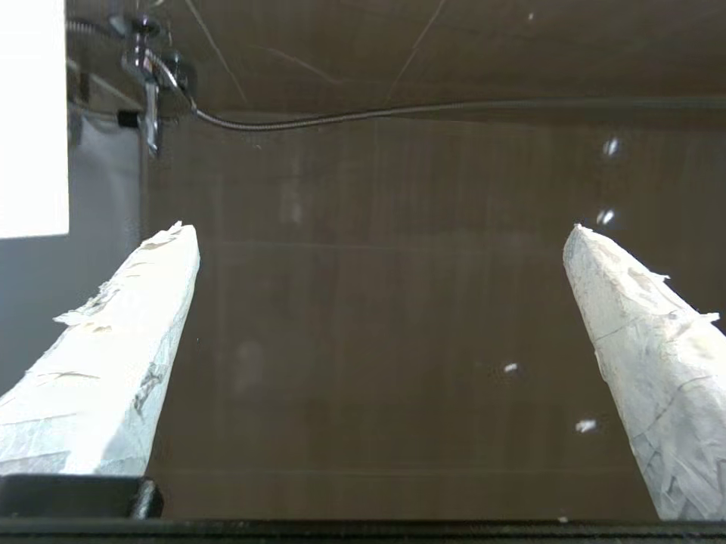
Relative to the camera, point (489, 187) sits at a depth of 1226 mm.
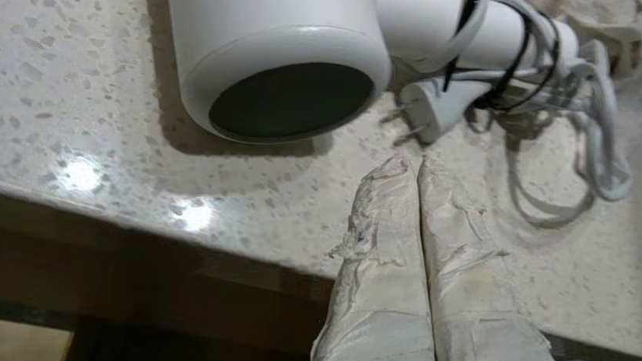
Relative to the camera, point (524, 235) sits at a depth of 258 mm.
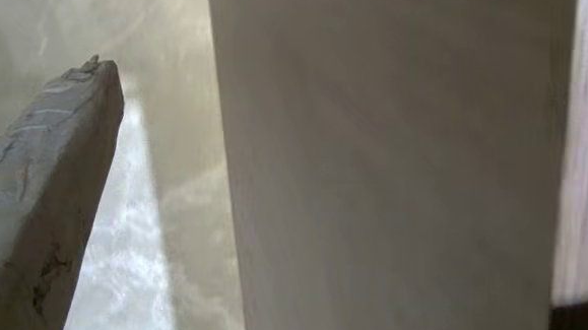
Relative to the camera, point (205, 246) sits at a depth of 606 mm.
